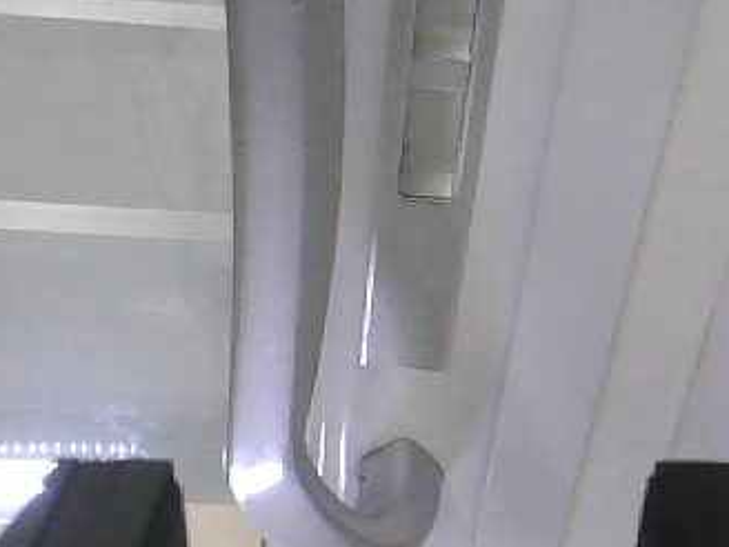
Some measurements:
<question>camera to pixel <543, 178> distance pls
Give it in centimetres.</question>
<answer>29.2</answer>
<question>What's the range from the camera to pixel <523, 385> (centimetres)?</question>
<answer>33.8</answer>
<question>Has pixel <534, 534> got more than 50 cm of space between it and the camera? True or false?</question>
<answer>False.</answer>
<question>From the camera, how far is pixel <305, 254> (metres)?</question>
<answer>0.240</answer>
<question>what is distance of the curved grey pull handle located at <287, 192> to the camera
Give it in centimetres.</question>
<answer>22.9</answer>
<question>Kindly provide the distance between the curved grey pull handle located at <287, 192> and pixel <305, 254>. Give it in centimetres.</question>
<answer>1.7</answer>
